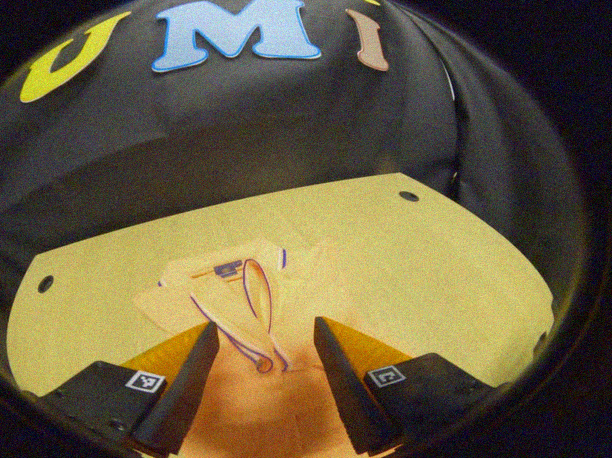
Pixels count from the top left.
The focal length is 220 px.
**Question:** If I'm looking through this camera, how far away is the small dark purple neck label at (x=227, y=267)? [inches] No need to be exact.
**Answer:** 11in

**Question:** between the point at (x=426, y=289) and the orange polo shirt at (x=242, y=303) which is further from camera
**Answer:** the point at (x=426, y=289)

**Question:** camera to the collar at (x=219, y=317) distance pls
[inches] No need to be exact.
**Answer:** 7in

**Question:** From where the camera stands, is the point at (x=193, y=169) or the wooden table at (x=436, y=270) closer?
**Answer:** the wooden table at (x=436, y=270)

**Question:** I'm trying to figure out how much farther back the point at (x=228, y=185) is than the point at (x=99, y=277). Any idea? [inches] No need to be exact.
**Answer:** 9in

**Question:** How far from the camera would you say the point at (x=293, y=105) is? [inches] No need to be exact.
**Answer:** 16in

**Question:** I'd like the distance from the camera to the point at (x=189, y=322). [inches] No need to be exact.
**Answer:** 7in

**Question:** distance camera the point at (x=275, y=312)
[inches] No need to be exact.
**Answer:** 8in

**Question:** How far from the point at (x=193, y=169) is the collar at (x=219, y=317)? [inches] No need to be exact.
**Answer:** 14in

